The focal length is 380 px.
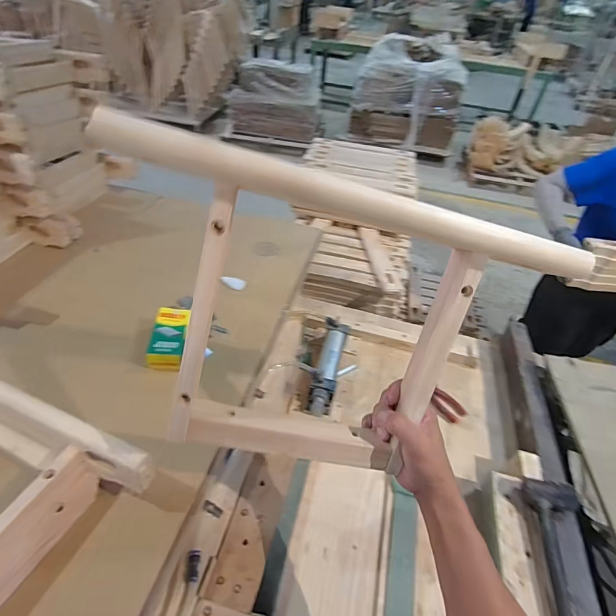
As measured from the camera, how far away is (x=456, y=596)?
0.405 meters

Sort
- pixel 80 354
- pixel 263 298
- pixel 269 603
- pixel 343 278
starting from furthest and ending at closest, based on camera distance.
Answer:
pixel 343 278 > pixel 263 298 > pixel 80 354 > pixel 269 603

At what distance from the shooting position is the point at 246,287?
0.989 m

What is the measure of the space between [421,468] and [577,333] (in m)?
1.416

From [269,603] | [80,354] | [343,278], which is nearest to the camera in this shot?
[269,603]

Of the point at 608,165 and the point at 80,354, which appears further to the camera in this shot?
the point at 608,165

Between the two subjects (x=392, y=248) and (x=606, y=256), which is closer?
(x=606, y=256)

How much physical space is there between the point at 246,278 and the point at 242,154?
67.5 centimetres

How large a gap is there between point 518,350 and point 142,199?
47.55 inches

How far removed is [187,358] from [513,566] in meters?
0.648

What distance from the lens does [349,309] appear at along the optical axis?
1.193m

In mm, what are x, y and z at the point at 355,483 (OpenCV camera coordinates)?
(98, 360, 789)

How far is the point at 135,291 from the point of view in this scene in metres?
1.013

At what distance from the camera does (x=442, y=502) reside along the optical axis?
445mm

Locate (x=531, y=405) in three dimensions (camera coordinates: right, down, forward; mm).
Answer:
(506, 221, 871)

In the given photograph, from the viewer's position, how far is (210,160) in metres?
0.334

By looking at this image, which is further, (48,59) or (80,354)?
(48,59)

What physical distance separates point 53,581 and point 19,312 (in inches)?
22.61

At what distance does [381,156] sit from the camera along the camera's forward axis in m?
1.750

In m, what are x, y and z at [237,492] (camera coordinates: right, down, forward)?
(-0.126, 0.330, 0.687)

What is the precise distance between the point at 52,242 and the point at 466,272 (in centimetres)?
103.4

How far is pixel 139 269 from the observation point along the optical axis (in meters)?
1.042

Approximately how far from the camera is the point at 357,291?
141.0 centimetres
